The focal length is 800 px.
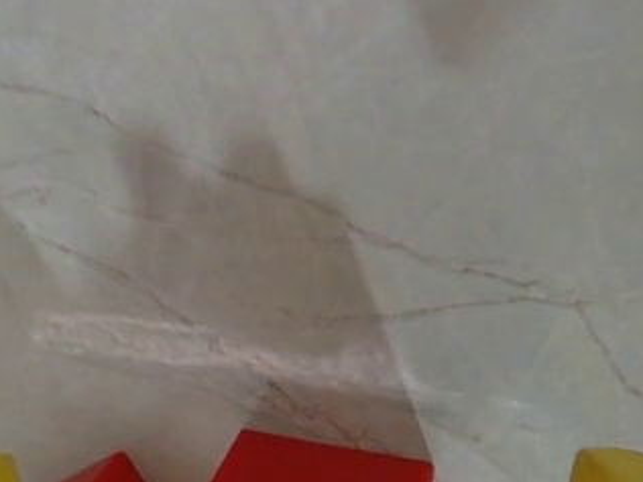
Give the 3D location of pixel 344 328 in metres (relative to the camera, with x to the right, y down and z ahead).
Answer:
(0.003, 0.013, 0.123)

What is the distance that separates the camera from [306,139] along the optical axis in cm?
11.5

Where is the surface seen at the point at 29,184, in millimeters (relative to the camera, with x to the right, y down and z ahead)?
(-47, -9, 127)

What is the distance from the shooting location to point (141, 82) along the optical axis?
0.118 m

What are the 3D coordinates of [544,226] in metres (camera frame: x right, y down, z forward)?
(0.031, -0.002, 0.112)

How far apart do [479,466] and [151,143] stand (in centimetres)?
7.0

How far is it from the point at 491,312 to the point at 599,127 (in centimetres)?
3.0

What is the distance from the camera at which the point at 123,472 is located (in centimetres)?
13.5

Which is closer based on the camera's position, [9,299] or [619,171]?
[619,171]

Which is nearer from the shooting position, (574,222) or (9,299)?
(574,222)

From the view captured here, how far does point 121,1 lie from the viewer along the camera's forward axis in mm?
115

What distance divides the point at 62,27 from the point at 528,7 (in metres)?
0.068

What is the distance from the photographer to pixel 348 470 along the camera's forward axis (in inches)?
4.82

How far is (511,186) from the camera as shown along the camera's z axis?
0.366 ft

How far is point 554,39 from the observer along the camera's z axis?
0.345 ft

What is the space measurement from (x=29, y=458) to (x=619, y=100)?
114 millimetres

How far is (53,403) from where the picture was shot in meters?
0.138

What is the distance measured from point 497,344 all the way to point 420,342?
0.036ft

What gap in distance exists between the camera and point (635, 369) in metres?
0.115

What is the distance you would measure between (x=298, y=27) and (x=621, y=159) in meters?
0.047
